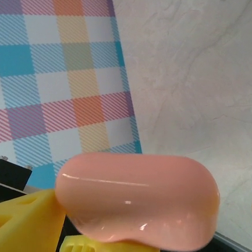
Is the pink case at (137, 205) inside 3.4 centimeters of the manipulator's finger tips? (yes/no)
Yes

